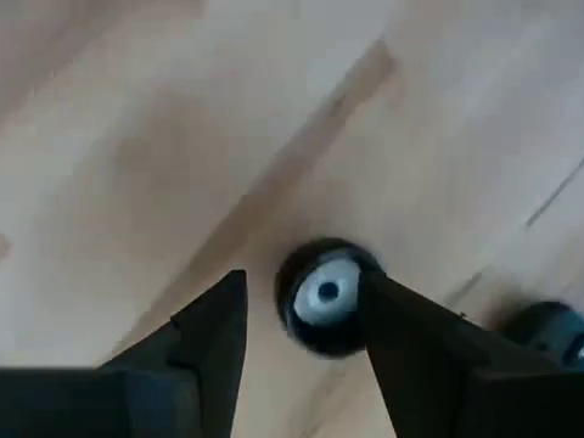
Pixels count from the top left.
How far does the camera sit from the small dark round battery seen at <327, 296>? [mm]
Around 125 mm
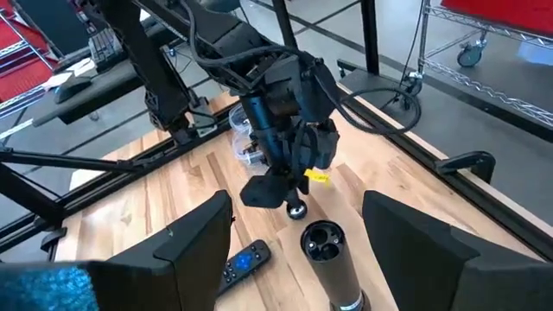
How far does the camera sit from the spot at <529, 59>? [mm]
Around 1577 mm
